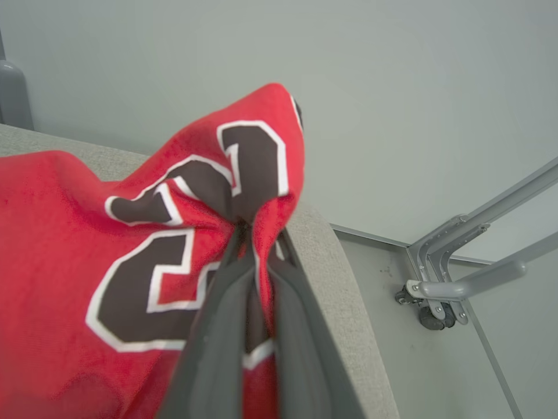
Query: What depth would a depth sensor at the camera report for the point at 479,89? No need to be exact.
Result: ~49 centimetres
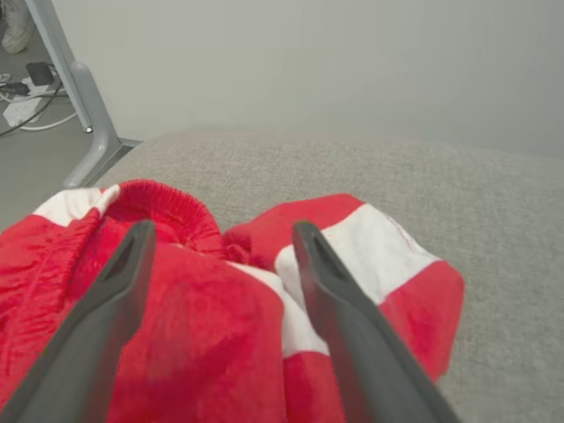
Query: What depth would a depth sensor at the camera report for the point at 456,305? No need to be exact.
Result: ~15 centimetres
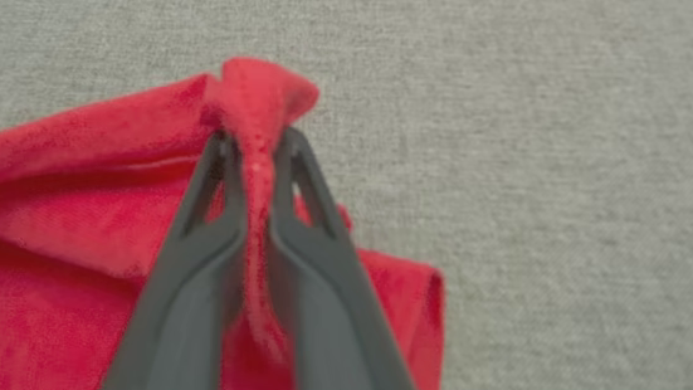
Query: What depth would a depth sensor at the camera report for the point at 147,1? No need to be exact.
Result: ~19 centimetres
